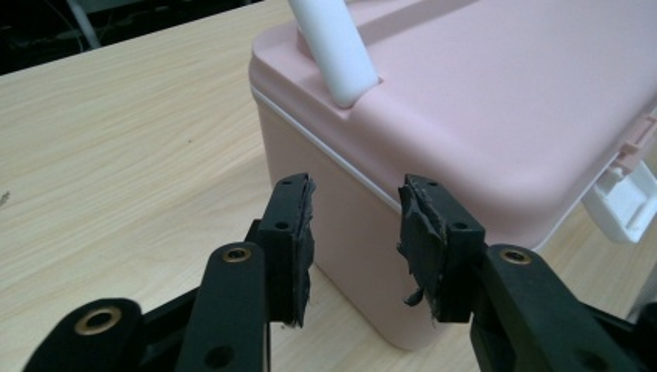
between point (197, 120) and point (436, 138) which is further from camera Answer: Point (197, 120).
Depth comparison between point (564, 87) and point (17, 258): which is farther? Answer: Point (17, 258) is the farther one.
Say which is nearer to the lens: point (25, 259) or point (575, 126). Answer: That would be point (575, 126).
